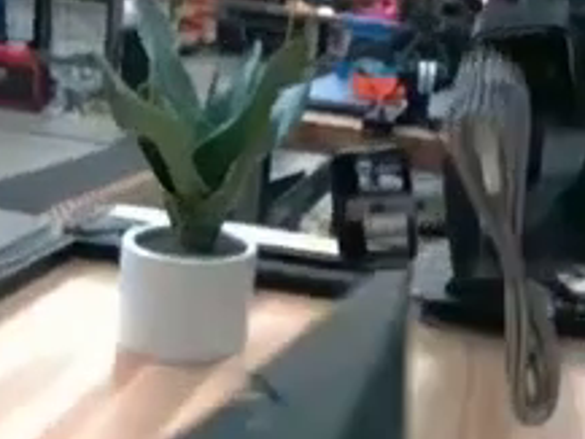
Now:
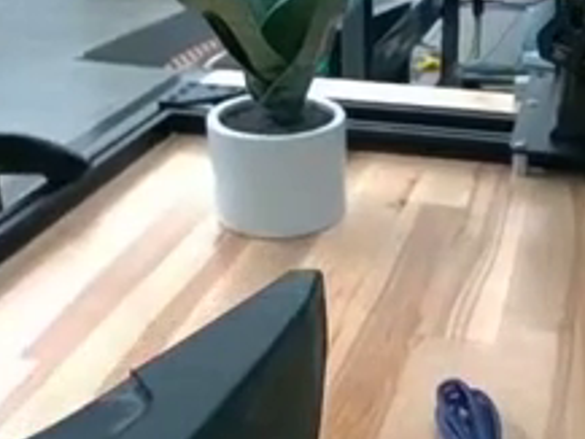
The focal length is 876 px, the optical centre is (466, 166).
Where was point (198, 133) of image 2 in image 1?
[102, 258]
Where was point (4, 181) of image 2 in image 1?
out of view
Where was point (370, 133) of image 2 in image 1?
[274, 272]
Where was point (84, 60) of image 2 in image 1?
out of view
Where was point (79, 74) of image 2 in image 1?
out of view
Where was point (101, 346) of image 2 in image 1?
out of view
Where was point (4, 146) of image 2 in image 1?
out of view
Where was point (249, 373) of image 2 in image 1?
on the gripper
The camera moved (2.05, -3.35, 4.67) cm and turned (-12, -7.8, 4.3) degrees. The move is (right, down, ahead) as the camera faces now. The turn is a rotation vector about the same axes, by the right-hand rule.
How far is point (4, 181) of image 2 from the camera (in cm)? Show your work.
In image 1: out of view, so can't triangulate
Estimated depth ≈ 65.3 cm
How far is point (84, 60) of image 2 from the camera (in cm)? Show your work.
In image 1: out of view, so can't triangulate
Estimated depth ≈ 363.2 cm
